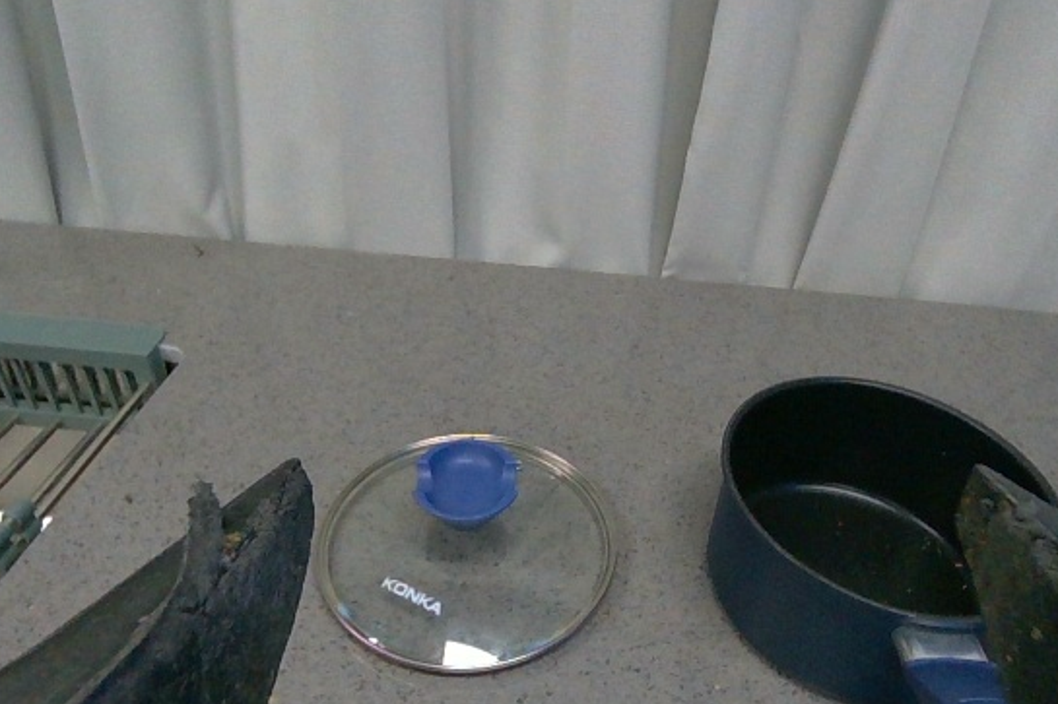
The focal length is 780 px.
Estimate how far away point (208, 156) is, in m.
0.72
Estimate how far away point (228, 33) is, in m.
0.65
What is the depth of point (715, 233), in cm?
70.2
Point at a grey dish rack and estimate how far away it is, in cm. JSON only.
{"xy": [35, 388], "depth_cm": 62.5}
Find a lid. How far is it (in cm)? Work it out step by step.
Location: (466, 553)
Edges: (465, 435), (465, 673)
Span in the image = 673 - 435 = 238 px
Physical span ≈ 12.7 cm
Depth = focal length * physical span / span in the image = 780 * 12.7 / 238 = 41.6 cm
